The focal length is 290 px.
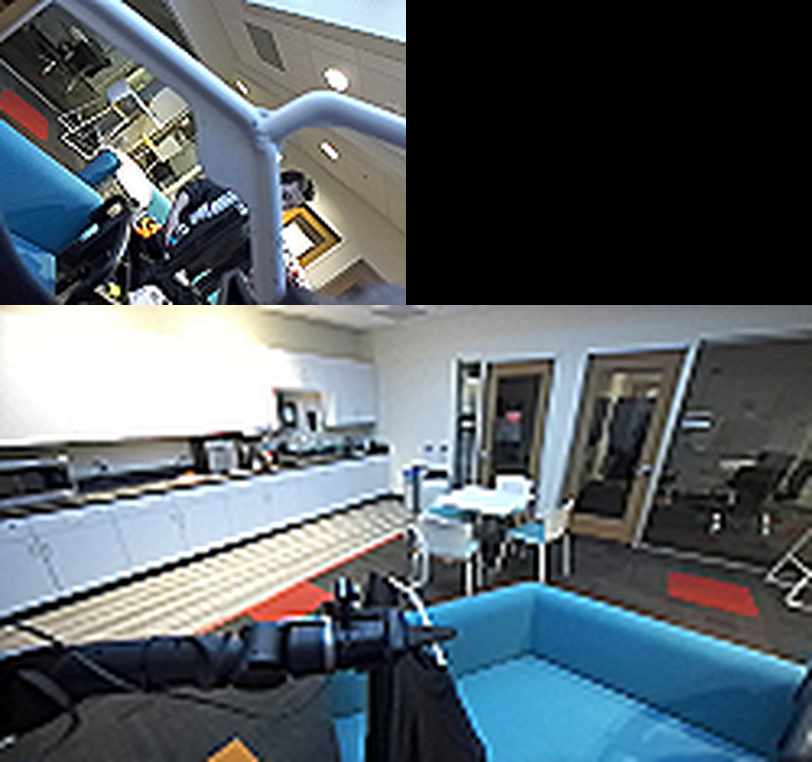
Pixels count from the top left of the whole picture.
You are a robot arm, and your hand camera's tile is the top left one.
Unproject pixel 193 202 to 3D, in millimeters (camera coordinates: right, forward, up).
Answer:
(-50, 1463, -254)

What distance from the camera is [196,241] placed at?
4.419ft

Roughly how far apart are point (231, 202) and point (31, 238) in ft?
3.03

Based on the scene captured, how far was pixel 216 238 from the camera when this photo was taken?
52.44 inches

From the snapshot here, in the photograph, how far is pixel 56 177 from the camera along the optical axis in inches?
48.77

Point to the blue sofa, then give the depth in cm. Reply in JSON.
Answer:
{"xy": [11, 189], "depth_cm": 115.3}

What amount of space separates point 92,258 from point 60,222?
0.34 meters

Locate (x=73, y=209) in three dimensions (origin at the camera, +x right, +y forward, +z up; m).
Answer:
(-0.599, 1.316, -0.262)

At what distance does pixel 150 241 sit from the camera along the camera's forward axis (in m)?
1.50

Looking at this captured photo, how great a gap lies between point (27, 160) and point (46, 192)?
0.550 ft

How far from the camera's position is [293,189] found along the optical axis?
160.4cm

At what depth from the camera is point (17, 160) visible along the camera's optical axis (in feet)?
3.69

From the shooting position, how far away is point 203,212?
52.72 inches

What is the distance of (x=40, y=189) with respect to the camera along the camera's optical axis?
1.21m
